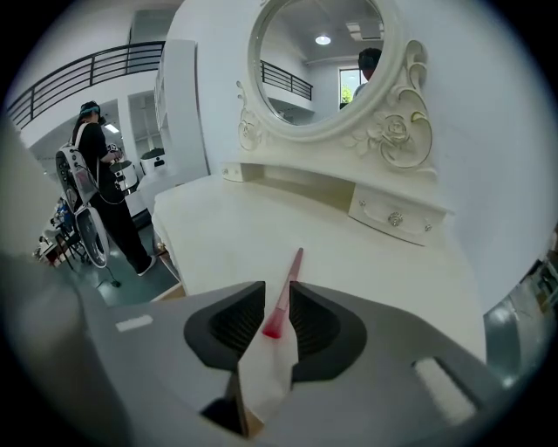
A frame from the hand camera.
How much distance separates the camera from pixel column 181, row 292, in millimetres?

217 millimetres

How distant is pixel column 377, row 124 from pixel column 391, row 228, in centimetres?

23.1 centimetres

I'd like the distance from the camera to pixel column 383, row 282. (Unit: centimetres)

14.4 centimetres

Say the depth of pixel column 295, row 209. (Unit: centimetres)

31.5 centimetres

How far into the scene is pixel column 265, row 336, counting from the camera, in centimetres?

10.8 centimetres

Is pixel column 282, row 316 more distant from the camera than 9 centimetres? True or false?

True

